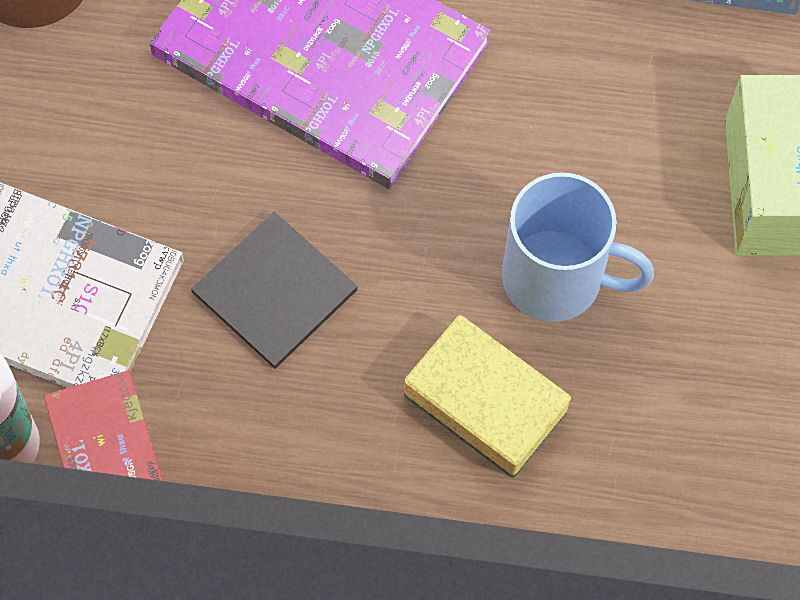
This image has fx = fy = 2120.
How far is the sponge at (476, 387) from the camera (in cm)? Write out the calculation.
Real size: about 11.0 cm
Edges: (428, 351), (544, 439)
Size in pixels = sqrt((544 - 428)^2 + (439 - 351)^2) = 146 px
Distance from the camera = focal length * real size / size in pixels = 2120 * 11.0 / 146 = 159.7 cm
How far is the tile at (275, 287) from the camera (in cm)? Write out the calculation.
Real size: about 9.2 cm
Edges: (233, 330), (315, 248)
Size in pixels = sqrt((315 - 233)^2 + (330 - 248)^2) = 116 px
Distance from the camera = focal length * real size / size in pixels = 2120 * 9.2 / 116 = 168.1 cm
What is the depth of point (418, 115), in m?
1.691
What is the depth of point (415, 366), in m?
1.600
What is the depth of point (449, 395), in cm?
159.0
